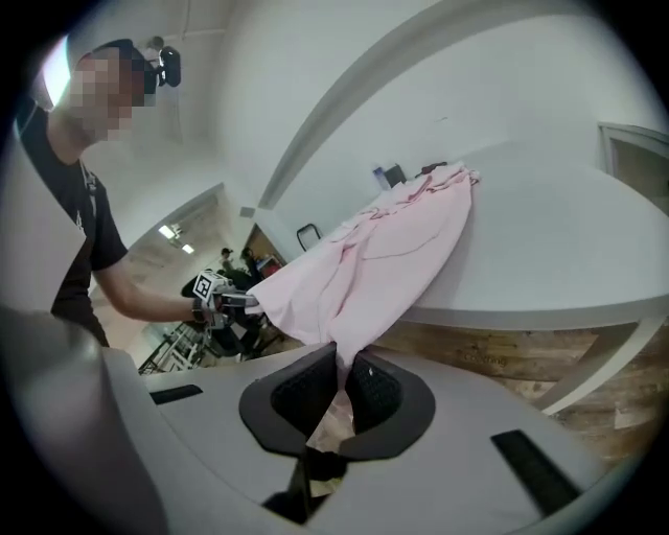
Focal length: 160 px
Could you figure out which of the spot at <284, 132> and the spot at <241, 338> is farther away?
the spot at <241, 338>

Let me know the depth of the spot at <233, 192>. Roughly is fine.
6 feet

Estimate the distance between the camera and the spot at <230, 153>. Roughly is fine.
5 feet

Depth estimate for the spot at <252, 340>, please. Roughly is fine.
4 feet

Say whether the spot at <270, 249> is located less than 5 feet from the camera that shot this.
no

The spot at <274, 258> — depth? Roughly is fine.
11 feet

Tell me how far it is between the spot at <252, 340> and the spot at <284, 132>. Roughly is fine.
6 feet

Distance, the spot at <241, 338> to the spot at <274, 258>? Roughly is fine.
8 feet

